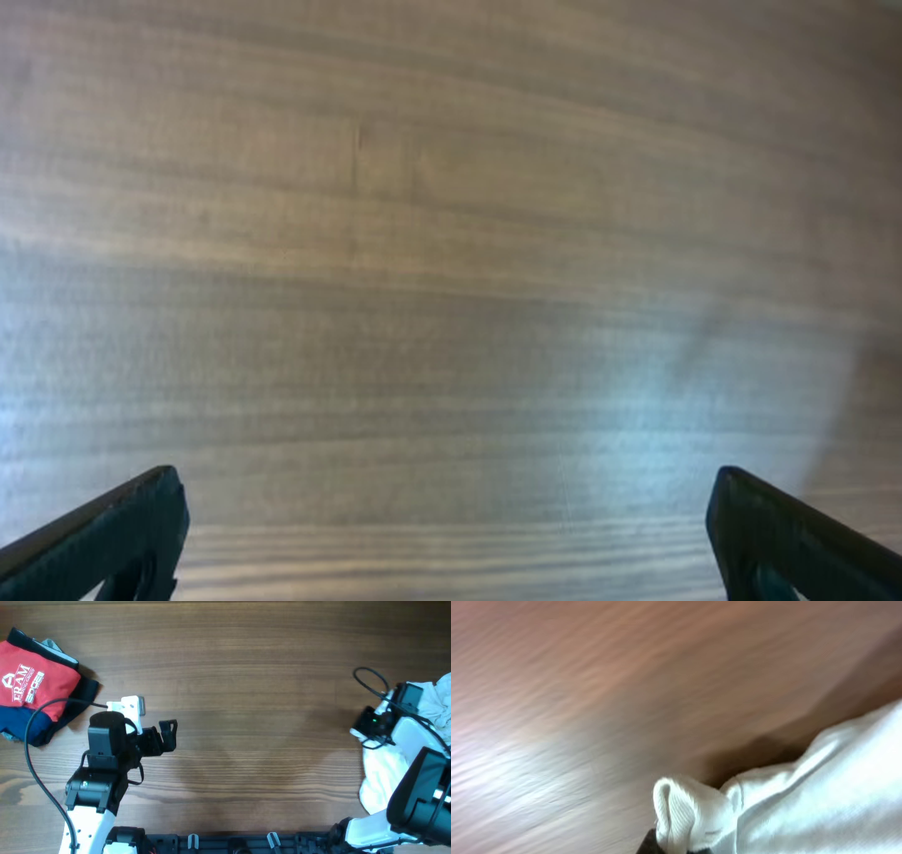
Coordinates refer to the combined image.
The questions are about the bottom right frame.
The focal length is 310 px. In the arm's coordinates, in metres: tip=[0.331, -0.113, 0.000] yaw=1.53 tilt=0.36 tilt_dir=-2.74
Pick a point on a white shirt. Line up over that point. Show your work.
White shirt: at (875, 788)
Where the gripper would land: (683, 829)
Offset right in the picture ≈ 0.058 m
Offset up in the picture ≈ 0.016 m
Picture right, in the arm's axes = (cos(yaw), sin(yaw)) = (cos(1.53), sin(1.53)) = (0.041, 0.999)
Picture up, in the arm's axes = (-sin(yaw), cos(yaw)) = (-0.999, 0.041)
Move = offset right × picture right + offset up × picture up = 0.058 × (0.041, 0.999) + 0.016 × (-0.999, 0.041) = (-0.014, 0.059) m
New position = tip + move = (0.331, -0.113) + (-0.014, 0.059) = (0.317, -0.054) m
Distance to move = √((-0.014)² + 0.059²) = 0.061 m
Already lined up (within 0.02 m)? 0.061 ≥ 0.02, so no
